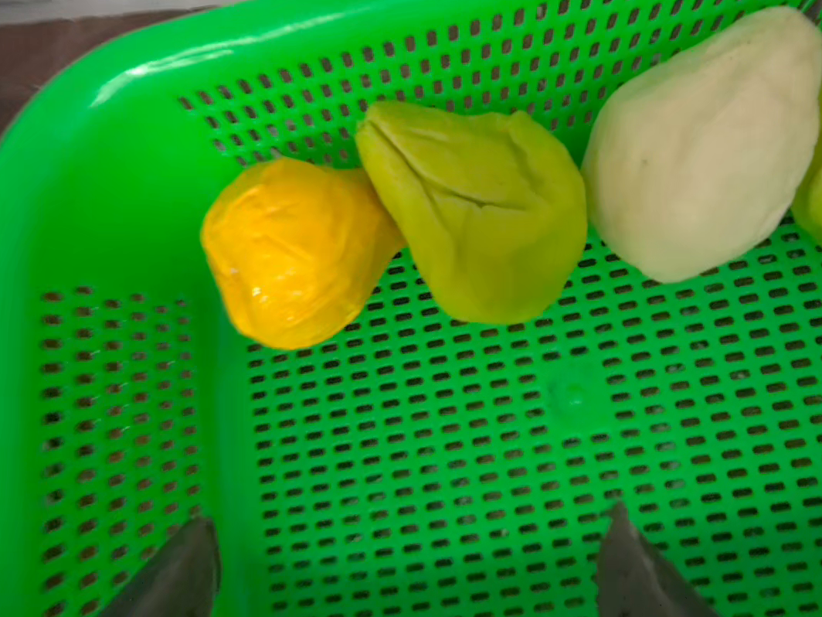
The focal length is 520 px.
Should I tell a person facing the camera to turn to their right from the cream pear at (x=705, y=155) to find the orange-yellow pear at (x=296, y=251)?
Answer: yes
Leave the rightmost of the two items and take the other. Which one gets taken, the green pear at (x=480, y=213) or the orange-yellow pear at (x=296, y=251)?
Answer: the orange-yellow pear
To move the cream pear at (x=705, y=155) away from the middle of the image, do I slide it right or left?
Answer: right
